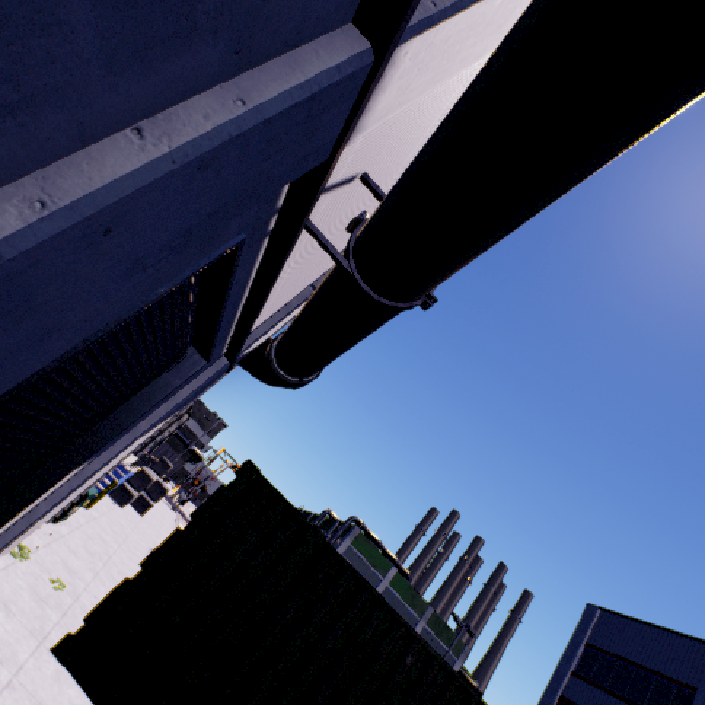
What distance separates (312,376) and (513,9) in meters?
7.14

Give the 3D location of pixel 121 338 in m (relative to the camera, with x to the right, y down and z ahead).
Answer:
(-2.44, -0.17, 5.02)

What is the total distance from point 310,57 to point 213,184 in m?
0.80

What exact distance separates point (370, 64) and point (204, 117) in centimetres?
105

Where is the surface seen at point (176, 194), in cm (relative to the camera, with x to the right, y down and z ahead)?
(-81, -74, 213)

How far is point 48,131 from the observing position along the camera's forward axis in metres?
1.59

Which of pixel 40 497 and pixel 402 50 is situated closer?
pixel 402 50

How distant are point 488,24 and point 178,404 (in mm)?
8133

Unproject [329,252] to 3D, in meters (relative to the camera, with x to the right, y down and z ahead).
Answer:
(-0.24, -1.11, 5.04)

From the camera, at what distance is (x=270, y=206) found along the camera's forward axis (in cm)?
394

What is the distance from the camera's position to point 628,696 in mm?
25011

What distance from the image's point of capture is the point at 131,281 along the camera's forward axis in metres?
2.60

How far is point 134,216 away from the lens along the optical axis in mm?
2028

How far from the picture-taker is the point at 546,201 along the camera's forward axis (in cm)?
316

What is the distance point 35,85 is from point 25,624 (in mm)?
8454

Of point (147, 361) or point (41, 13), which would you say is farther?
point (147, 361)

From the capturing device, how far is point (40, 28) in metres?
1.26

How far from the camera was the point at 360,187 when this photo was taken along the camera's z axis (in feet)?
19.4

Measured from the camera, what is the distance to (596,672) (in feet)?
89.6

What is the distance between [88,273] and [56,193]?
511 mm

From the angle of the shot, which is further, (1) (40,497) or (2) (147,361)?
(1) (40,497)

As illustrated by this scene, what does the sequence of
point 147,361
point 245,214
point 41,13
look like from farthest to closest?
point 147,361
point 245,214
point 41,13

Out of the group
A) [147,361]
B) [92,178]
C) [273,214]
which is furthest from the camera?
[147,361]
